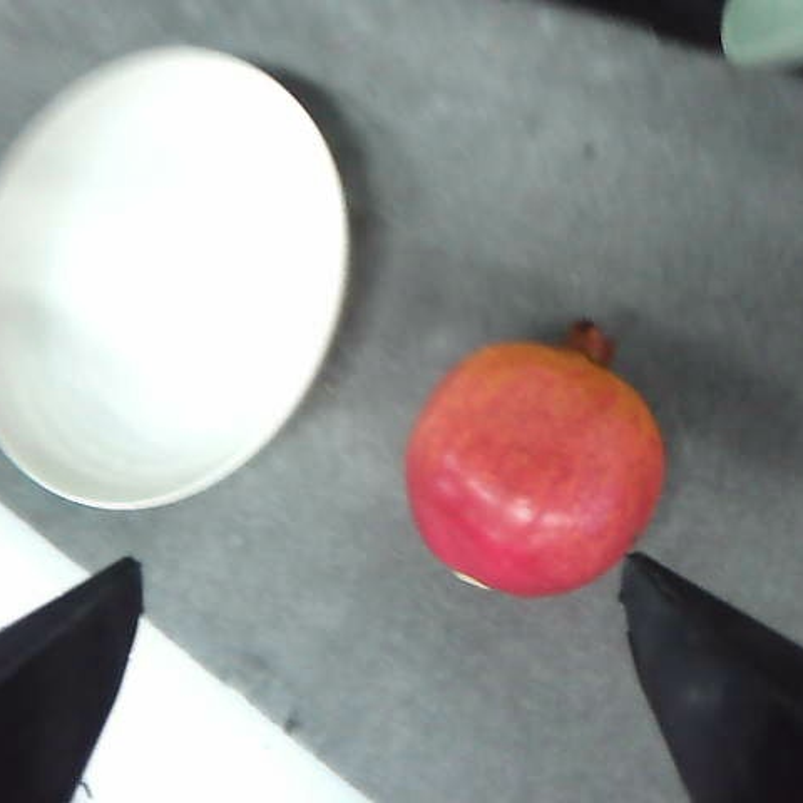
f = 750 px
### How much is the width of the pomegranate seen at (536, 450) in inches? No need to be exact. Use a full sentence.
The width of the pomegranate seen at (536, 450) is 3in.

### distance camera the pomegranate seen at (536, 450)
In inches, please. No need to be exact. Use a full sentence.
The estimated depth of the pomegranate seen at (536, 450) from the camera is 8in.

